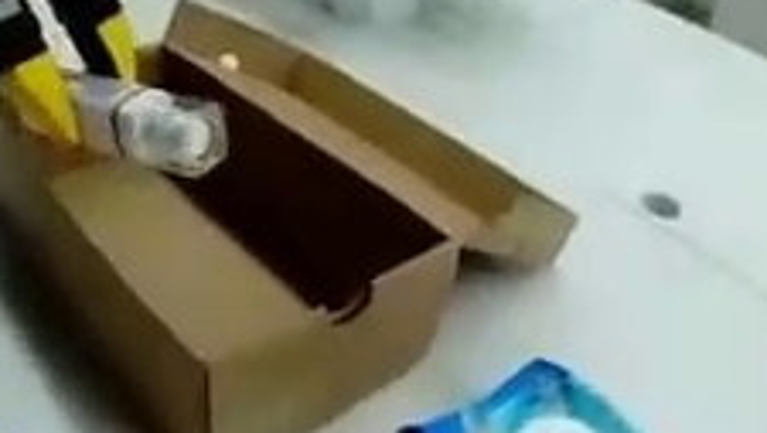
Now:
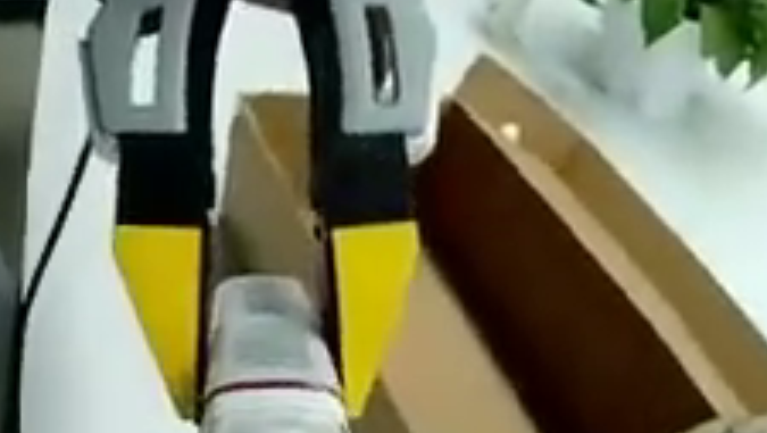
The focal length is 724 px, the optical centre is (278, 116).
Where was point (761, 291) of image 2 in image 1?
[514, 142]
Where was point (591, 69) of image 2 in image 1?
out of view
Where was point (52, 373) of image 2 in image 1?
out of view
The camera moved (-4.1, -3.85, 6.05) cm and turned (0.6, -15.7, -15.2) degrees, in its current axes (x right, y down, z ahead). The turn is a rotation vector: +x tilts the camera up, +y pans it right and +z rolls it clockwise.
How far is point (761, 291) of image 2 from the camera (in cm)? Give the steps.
Match in image 1: (514, 142)
Lens distortion: too large to triangulate
Depth ≈ 49.5 cm
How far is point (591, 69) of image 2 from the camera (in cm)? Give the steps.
Match in image 1: out of view, so can't triangulate
Depth ≈ 81.0 cm
